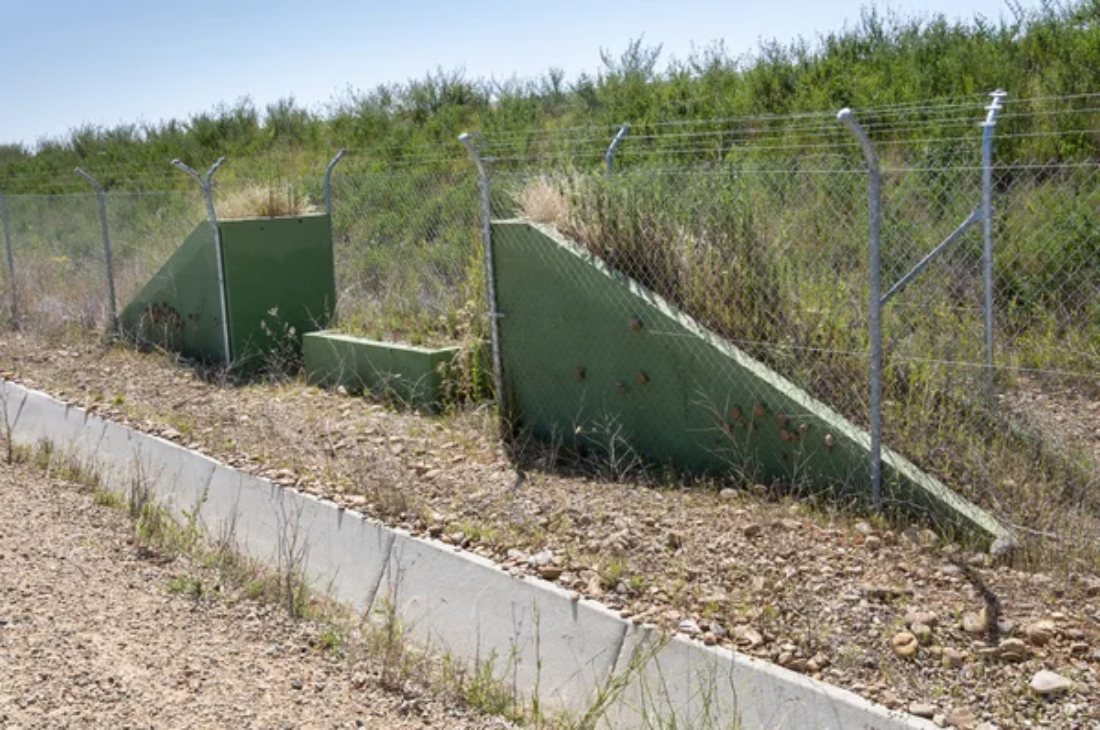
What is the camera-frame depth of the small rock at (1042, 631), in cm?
480.1
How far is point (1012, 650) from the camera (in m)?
4.703
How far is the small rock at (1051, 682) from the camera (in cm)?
444.1
